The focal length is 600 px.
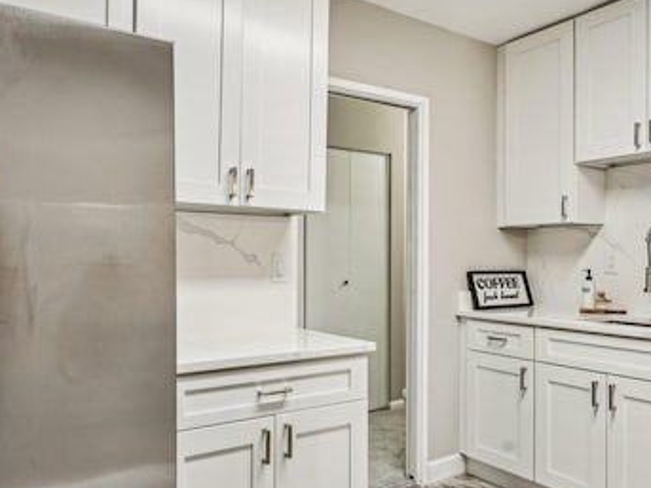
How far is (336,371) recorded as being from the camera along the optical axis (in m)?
2.13

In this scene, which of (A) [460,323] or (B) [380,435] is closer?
(A) [460,323]

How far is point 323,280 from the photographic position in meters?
4.34

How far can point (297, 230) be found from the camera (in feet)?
9.09

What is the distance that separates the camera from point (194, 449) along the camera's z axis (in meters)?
1.83

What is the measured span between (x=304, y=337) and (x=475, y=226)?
1493 millimetres

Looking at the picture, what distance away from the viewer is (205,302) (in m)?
2.53

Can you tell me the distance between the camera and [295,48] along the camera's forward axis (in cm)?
246

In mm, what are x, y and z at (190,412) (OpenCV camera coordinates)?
(-404, 516, 1831)

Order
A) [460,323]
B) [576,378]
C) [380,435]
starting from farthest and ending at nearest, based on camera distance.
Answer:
1. [380,435]
2. [460,323]
3. [576,378]

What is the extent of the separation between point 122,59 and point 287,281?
1.36 metres

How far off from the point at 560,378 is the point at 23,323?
2.27 m

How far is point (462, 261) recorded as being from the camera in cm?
338

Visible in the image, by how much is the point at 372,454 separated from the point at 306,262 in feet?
4.54

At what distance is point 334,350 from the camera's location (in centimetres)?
210

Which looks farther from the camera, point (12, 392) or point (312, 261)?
point (312, 261)

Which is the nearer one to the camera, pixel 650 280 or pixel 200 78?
pixel 200 78

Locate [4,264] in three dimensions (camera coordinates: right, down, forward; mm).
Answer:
(-720, 51, 1419)

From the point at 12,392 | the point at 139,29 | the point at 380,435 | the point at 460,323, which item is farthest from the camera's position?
the point at 380,435

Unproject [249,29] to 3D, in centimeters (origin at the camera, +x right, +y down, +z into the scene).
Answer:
(-28, -81, 234)

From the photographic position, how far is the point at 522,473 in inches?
114

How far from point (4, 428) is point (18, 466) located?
0.10 metres

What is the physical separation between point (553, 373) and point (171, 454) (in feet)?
6.22
